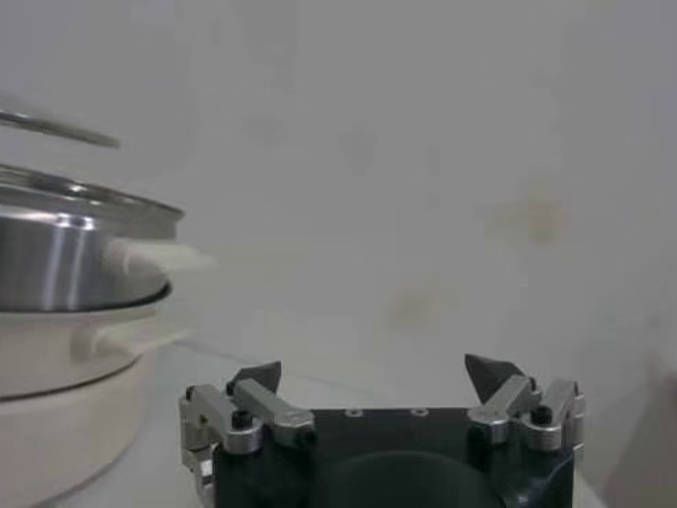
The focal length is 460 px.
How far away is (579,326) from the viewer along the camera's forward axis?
2.115 feet

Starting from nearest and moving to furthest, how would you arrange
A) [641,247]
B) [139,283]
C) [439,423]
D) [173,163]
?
[439,423], [139,283], [641,247], [173,163]

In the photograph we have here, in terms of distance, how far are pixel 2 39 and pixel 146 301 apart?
2.088 ft

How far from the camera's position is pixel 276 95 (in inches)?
26.77

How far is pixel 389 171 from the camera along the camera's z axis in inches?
26.10

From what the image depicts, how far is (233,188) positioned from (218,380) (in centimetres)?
28.6

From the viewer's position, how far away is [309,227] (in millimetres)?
683

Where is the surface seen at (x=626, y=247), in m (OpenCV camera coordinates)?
(0.412, -0.009, 0.631)

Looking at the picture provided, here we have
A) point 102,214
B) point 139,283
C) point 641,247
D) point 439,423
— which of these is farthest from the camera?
point 641,247

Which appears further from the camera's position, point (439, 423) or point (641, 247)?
point (641, 247)

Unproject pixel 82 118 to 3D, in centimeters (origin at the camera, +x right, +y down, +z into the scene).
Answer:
(-40.0, -21.2, 72.3)

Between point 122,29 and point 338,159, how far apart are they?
0.393 m

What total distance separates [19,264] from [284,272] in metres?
0.430

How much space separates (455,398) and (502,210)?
0.935 ft

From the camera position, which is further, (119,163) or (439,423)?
(119,163)

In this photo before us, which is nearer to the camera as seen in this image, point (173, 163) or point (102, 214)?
point (102, 214)

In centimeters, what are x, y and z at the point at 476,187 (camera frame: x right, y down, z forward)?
(19.9, -9.6, 65.0)

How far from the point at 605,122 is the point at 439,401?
46.5cm

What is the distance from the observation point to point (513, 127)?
639 millimetres

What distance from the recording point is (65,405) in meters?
0.315

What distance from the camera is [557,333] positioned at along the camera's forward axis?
649 millimetres

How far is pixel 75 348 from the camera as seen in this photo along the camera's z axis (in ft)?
1.012

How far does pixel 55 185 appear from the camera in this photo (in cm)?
51.0
